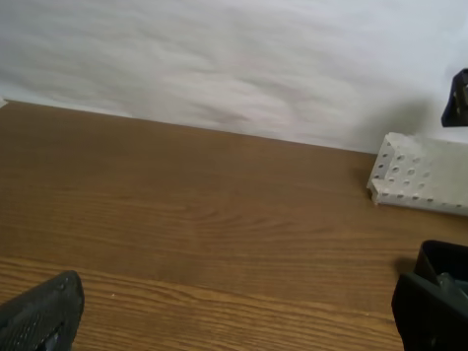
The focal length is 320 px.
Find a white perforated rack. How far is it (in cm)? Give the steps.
Position in the image: (434, 175)
Endpoints: (441, 211), (452, 142)
Span in pixels = sqrt((452 - 441)^2 + (211 - 142)^2) = 70 px
Real span: about 10.3 cm
Depth = focal length * real span / span in pixels = 320 * 10.3 / 70 = 47.1 cm
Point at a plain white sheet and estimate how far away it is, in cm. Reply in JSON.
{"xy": [322, 70], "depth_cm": 56.9}
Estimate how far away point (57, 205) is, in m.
0.386
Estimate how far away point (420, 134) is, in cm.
60.9
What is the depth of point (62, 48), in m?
0.593
